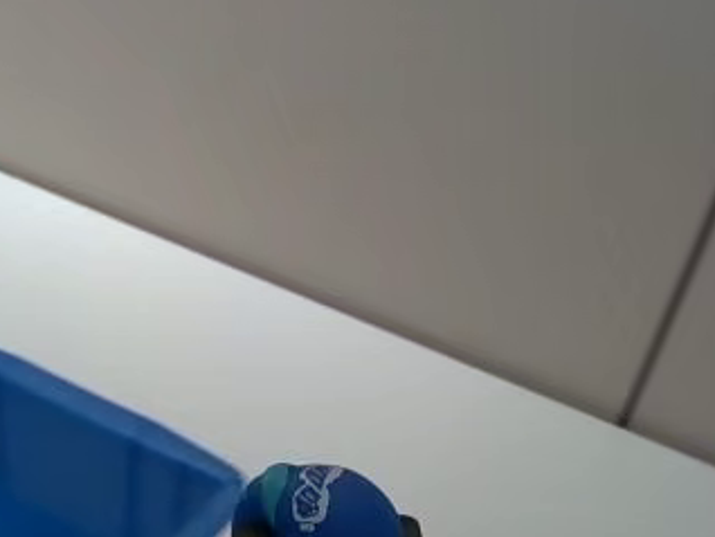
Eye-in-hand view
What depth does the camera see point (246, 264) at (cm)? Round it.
63
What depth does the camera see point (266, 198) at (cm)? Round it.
60
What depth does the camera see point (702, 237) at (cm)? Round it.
48
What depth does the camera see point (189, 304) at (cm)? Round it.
57
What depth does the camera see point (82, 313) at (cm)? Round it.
54
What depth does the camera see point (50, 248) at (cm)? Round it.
60
